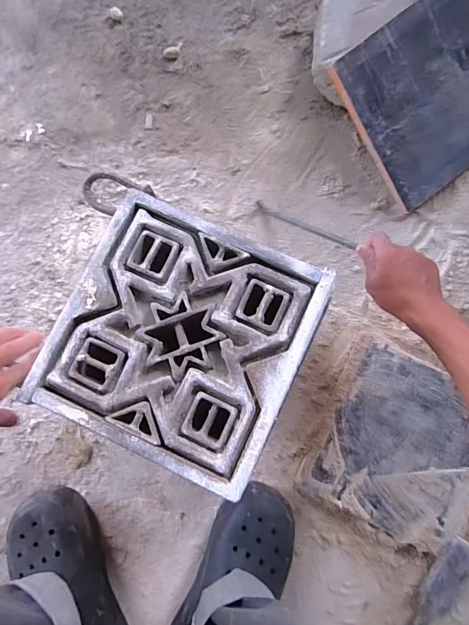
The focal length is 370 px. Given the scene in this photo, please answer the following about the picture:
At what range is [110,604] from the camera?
0.501m

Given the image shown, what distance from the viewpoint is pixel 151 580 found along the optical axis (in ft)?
1.746

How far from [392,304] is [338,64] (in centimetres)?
35.6

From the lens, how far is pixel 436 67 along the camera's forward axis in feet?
1.814

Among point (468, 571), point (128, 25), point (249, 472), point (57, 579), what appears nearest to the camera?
point (249, 472)

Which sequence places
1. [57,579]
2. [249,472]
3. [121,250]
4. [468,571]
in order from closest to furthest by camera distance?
1. [249,472]
2. [121,250]
3. [57,579]
4. [468,571]

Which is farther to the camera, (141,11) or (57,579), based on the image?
(141,11)

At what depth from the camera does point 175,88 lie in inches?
25.47

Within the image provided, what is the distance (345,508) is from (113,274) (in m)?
0.466

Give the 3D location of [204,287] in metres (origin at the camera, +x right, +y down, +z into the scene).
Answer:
(-0.029, -0.024, 0.362)

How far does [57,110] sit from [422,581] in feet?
3.086

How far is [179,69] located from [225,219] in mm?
282

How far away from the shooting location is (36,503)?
49.0 cm

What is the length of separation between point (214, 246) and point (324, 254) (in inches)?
11.25

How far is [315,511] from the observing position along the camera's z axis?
0.551 metres

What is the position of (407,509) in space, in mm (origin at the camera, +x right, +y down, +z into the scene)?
(258, 294, 537)

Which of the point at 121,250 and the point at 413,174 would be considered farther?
the point at 413,174

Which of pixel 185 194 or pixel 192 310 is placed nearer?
pixel 192 310

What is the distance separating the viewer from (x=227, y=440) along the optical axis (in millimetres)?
339

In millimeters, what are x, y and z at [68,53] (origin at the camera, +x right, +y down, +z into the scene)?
(-284, -443, 647)

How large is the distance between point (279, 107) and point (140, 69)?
0.252m

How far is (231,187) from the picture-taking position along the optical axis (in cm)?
61.7

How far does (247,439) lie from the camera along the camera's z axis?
0.336 m
